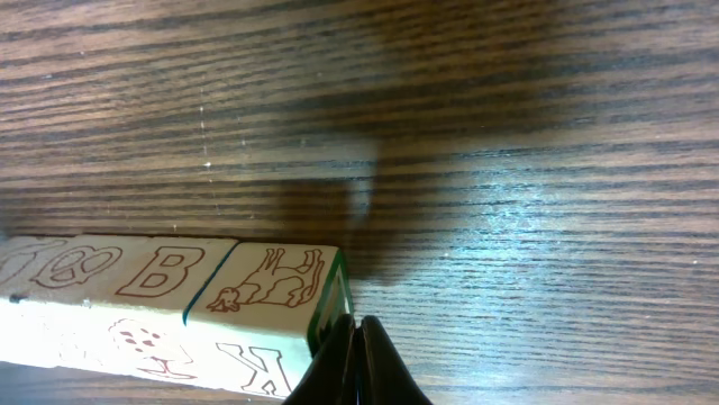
Is the separation between point x=391, y=60 and the camera under 30 mm?
1. Yes 2. No

2

Which is further into the scene, point x=173, y=198 or point x=96, y=30?
1. point x=173, y=198 2. point x=96, y=30

1

How far back from the lens is point x=698, y=213?
1. 107 mm 2. 75 mm

2

Point x=266, y=133: more than 60 mm from the lens or not?
1. Yes 2. No

1

